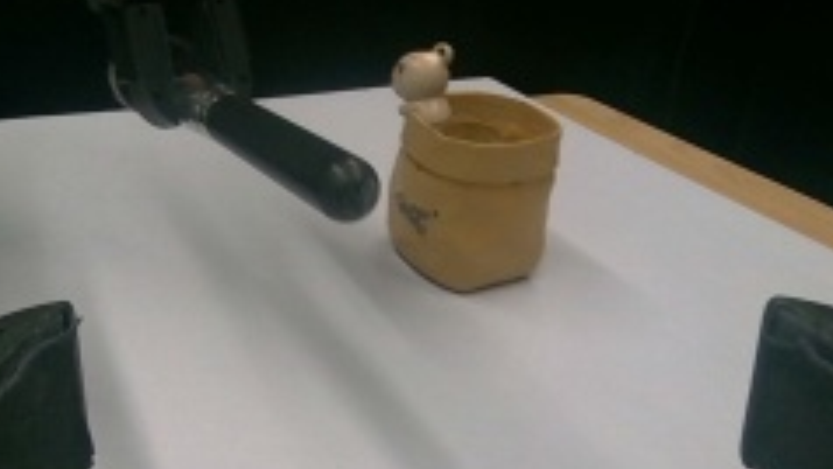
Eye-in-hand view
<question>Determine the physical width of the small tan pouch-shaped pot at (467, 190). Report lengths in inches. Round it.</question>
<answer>About 3 inches.</answer>
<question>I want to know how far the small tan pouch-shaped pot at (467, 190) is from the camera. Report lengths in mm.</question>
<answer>About 343 millimeters.</answer>
